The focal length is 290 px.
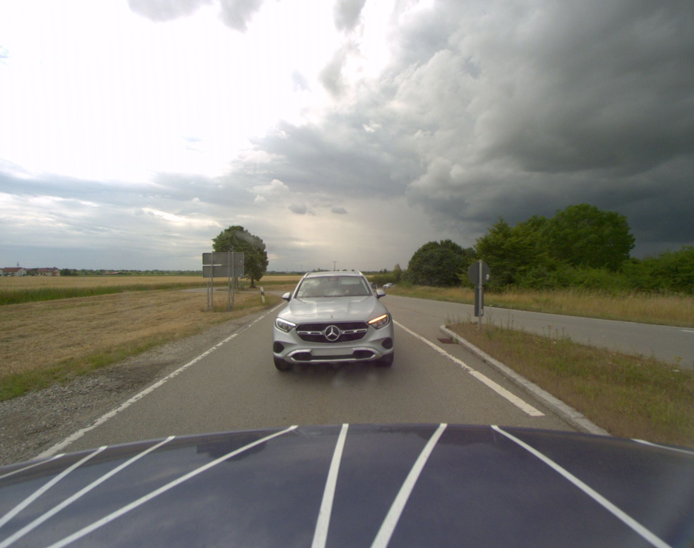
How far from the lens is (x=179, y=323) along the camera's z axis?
11.5 meters

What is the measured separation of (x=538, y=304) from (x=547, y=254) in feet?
46.7

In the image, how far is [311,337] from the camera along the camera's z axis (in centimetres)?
390

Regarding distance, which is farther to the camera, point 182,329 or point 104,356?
point 182,329

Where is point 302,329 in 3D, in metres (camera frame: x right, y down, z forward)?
(-0.63, 0.79, 4.05)

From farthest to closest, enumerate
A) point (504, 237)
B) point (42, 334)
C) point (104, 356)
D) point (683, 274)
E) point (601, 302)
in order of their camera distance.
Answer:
point (504, 237) > point (683, 274) > point (601, 302) > point (42, 334) > point (104, 356)

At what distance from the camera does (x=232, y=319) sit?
11.5 m

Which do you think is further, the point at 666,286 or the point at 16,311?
the point at 666,286

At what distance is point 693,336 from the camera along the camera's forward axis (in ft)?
25.6

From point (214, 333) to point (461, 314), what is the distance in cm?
953

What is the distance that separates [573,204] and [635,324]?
22.0 m

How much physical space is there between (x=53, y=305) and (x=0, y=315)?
471cm

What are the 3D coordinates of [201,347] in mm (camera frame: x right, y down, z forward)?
(-3566, 1812, 7043)

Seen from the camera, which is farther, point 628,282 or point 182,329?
point 628,282

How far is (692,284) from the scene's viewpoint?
55.6 ft

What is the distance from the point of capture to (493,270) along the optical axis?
2573cm

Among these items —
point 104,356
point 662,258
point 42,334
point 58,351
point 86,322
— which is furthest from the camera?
point 662,258

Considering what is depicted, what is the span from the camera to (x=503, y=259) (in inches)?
972

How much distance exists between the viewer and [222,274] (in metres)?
14.5

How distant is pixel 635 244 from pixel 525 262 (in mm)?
10354

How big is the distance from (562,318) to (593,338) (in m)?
4.81

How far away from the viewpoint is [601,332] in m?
8.35

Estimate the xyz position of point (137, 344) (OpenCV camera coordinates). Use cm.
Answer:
(-560, 188, 767)
